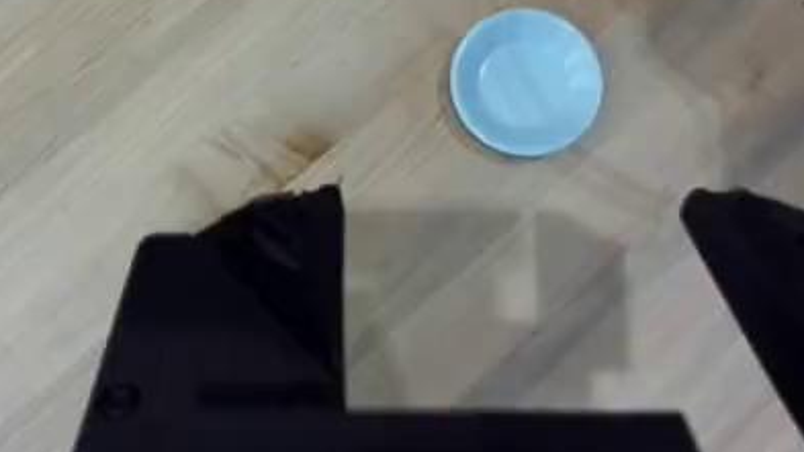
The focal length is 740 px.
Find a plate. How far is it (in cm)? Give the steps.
Position in the image: (526, 70)
Endpoints: (451, 82), (602, 82)
Apparent span = 602 - 451 = 151 px
Actual span ≈ 7.9 cm
Depth = focal length · actual span / apparent span = 740 · 7.9 / 151 = 38.7 cm
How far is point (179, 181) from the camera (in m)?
0.39
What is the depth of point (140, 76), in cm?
39.7
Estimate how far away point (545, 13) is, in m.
0.39
